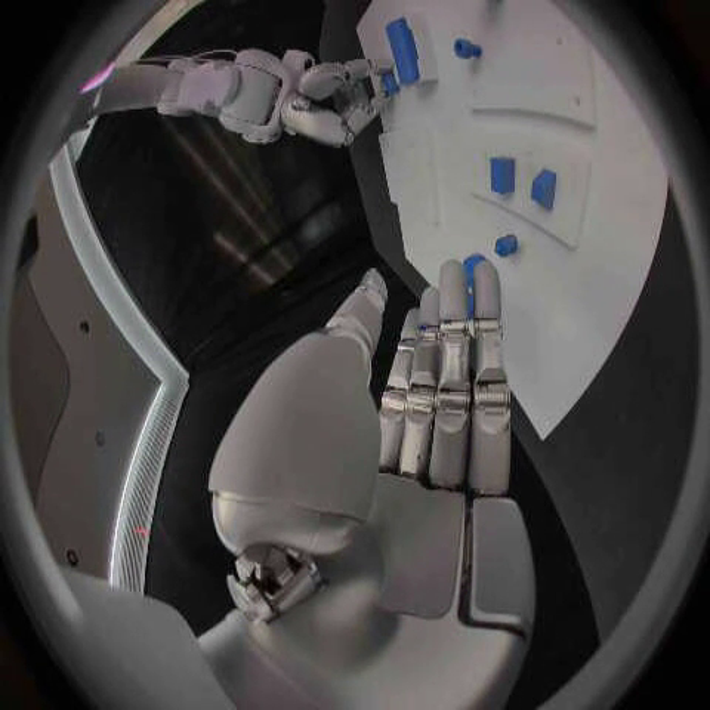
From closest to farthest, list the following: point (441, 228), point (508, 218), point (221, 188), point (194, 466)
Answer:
1. point (508, 218)
2. point (441, 228)
3. point (221, 188)
4. point (194, 466)

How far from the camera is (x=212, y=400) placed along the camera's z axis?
117.6cm

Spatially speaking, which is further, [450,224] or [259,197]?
[259,197]

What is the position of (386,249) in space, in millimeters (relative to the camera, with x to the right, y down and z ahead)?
(84, -264, 578)

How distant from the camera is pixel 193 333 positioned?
118.9 cm

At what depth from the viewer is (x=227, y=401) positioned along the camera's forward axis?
112.6cm

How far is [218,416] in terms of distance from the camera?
109.2cm

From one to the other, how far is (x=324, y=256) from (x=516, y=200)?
1.123m

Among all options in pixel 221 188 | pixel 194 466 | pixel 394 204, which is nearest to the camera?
pixel 394 204

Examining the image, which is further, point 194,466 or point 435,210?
point 194,466

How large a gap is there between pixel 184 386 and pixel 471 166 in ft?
6.438

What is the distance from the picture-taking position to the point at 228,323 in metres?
1.244

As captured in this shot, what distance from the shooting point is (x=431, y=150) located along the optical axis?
179 mm

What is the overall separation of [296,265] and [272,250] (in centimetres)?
16.1

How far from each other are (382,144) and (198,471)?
4.965 feet

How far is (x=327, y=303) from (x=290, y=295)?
26.7 cm

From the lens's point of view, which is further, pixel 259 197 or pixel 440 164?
pixel 259 197

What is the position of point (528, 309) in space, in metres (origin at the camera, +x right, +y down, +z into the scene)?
(0.158, -0.035, 0.145)

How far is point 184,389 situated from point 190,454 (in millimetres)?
504

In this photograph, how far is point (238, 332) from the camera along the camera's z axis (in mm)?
1324

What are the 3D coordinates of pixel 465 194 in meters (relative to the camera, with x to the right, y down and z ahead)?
(0.112, -0.138, 0.169)

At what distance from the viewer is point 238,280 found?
1.052 meters

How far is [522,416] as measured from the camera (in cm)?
21.3
